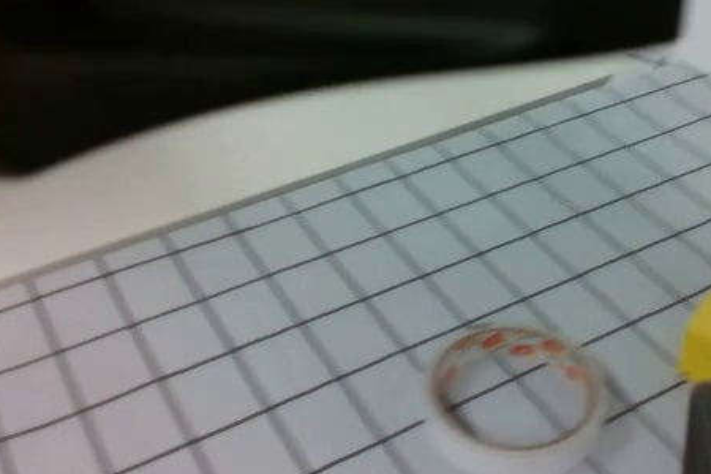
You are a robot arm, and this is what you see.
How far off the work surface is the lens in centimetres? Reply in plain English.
The camera is at 38.1 centimetres.
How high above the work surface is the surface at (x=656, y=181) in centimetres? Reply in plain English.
Its height is 0.0 centimetres.
